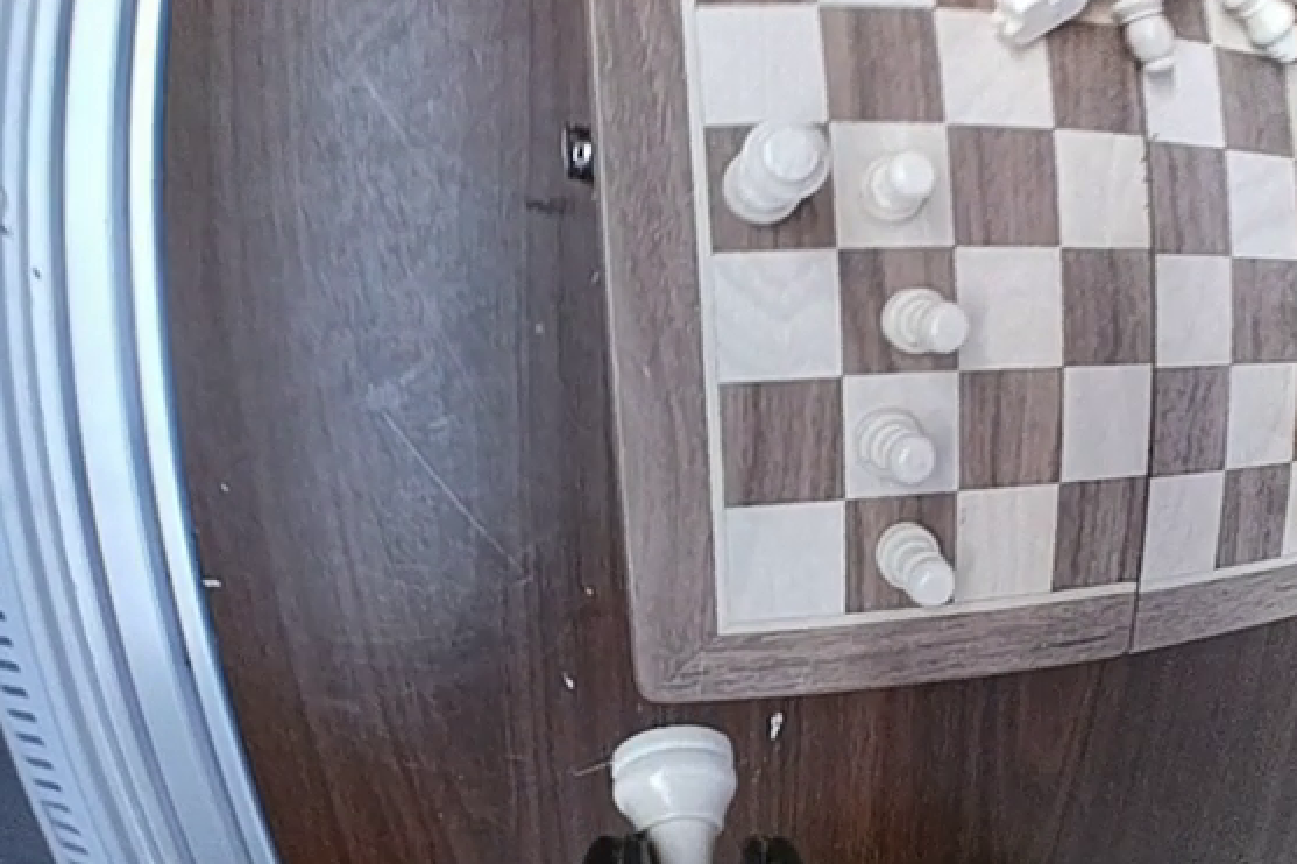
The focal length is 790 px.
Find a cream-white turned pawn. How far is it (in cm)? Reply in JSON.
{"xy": [911, 562], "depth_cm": 18.3}
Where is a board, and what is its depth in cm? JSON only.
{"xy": [1097, 192], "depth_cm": 17.6}
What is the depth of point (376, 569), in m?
0.220
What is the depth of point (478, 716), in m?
0.230
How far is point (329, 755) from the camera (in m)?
0.234
